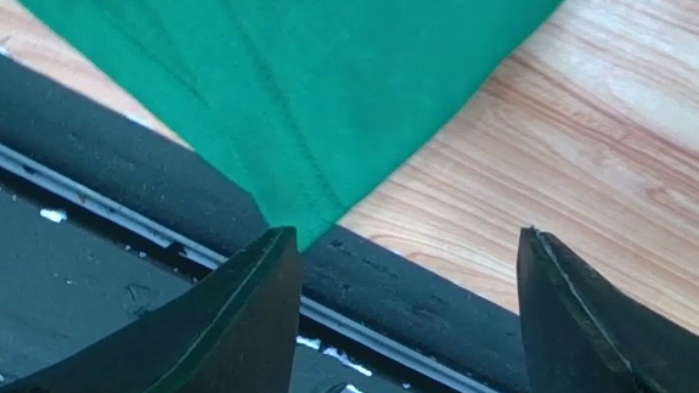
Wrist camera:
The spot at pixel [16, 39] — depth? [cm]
Depth: 22.8 cm.
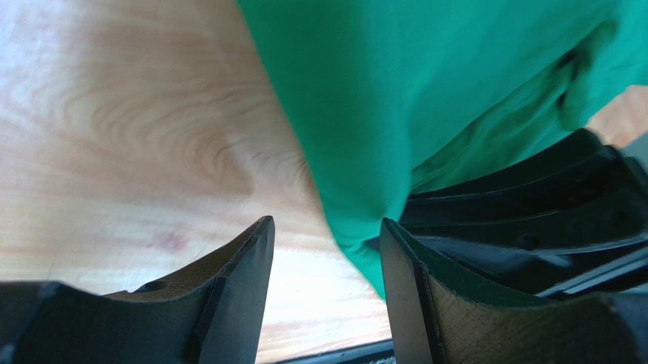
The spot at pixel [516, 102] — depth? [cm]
Depth: 21.4 cm.
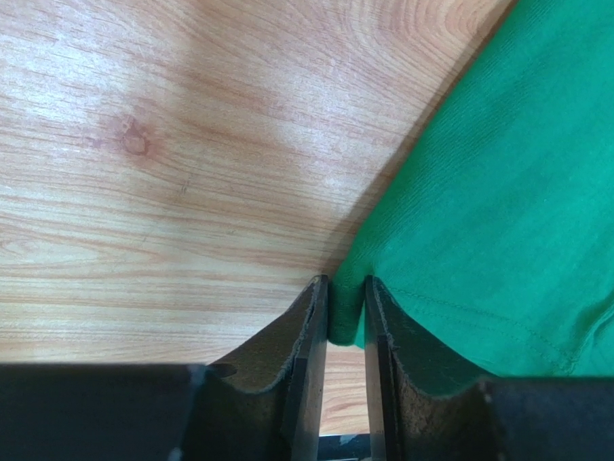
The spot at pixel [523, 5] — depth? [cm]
Depth: 12.4 cm.
